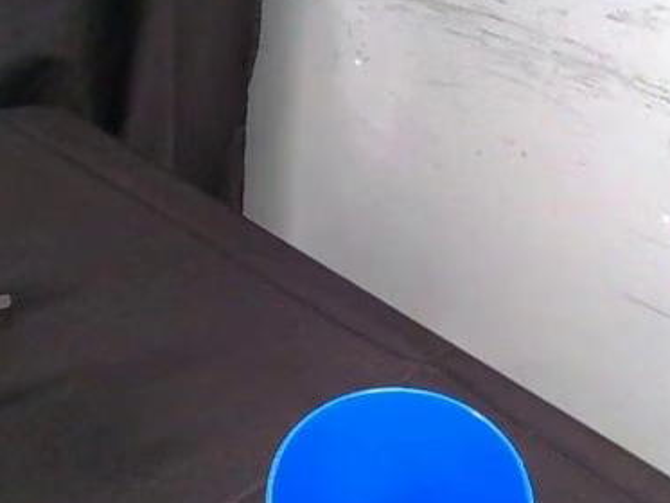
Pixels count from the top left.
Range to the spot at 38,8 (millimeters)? Around 755 millimeters.
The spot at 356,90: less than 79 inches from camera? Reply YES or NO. YES.
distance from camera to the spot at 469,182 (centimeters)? Around 78.5 centimeters.
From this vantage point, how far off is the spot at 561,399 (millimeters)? Around 776 millimeters.
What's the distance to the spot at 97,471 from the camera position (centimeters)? Around 38.7 centimeters.
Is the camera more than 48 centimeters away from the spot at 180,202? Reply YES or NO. YES.
